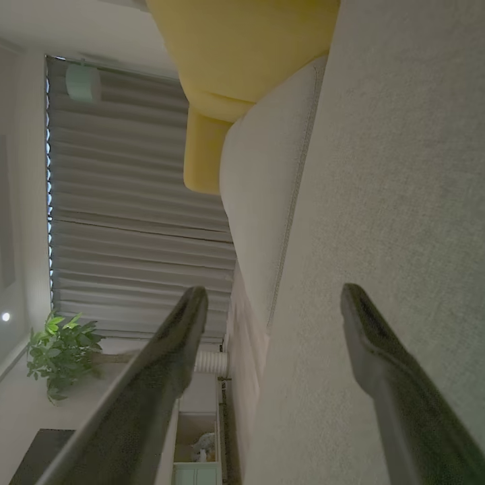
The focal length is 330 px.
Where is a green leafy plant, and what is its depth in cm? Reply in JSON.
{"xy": [60, 351], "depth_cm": 306.5}
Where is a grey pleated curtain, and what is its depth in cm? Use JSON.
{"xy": [128, 202], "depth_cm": 352.9}
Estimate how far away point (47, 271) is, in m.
3.620
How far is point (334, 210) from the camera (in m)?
0.272
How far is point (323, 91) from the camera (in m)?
0.377
